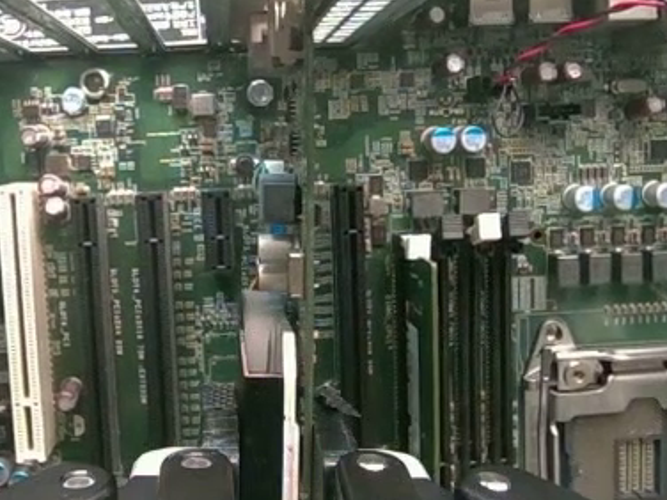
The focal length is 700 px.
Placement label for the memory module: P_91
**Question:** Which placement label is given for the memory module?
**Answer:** P_91

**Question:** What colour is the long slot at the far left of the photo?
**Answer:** White or cream

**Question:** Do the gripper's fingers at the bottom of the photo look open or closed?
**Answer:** Open, with gaps between them

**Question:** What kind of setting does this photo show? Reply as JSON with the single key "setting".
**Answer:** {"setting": "inside of a computer, with circuit boards"}

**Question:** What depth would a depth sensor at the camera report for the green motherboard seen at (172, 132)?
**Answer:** 21.4 centimetres

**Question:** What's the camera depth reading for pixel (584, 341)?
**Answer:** 24.5 centimetres

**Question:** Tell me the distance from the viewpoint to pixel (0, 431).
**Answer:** 21.7 centimetres

